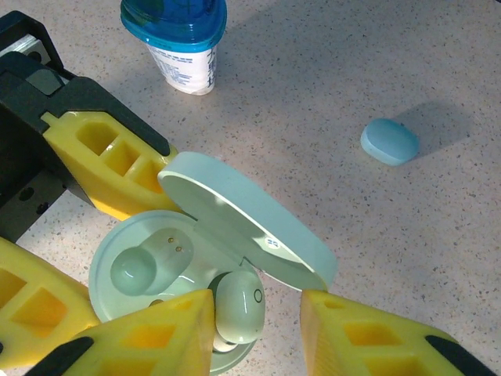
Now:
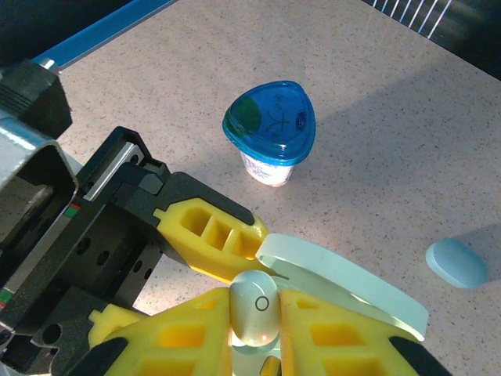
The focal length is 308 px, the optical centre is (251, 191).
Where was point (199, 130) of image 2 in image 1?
[109, 47]
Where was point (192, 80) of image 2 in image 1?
out of view
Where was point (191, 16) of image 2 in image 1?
out of view
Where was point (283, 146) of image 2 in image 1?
[191, 26]
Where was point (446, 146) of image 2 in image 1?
[373, 33]
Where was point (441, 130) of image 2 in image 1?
[368, 18]
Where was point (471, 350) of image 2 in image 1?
[409, 220]
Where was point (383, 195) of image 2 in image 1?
[314, 89]
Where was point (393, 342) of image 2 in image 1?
on the gripper
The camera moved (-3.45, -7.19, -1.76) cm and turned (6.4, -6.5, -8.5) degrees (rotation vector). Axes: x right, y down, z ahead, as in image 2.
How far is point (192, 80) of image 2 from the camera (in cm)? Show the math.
Match in image 1: out of view, so can't triangulate
Depth ≈ 47.7 cm
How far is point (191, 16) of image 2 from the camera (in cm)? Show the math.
Match in image 1: out of view, so can't triangulate
Depth ≈ 53.8 cm
